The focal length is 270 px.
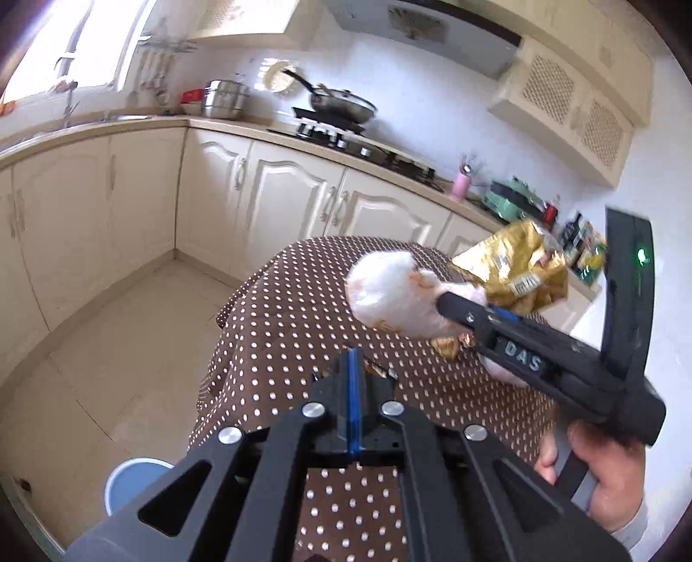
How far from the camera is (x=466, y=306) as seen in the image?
0.168 metres

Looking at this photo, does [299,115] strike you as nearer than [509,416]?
No

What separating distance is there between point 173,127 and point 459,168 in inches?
54.41

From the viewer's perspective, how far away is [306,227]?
3.382 ft

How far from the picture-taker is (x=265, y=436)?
2.76 inches

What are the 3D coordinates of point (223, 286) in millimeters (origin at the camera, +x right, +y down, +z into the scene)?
(-648, -10, 1278)

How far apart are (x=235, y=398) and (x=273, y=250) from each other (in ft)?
3.295

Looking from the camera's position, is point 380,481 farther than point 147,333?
No

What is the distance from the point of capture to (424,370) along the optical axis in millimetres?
240

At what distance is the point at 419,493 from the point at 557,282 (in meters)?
0.331

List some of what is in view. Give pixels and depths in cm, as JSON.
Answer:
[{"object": "small gold candy wrapper", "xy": [448, 346], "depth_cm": 26.1}]

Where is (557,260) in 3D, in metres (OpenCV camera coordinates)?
(0.245, -0.033, 0.242)

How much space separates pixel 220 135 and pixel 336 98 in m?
0.517

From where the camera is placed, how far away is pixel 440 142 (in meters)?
1.210

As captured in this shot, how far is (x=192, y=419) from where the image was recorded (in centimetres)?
69.6

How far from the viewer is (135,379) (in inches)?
27.36

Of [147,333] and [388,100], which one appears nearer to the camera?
[147,333]

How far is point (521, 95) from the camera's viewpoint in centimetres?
75.0
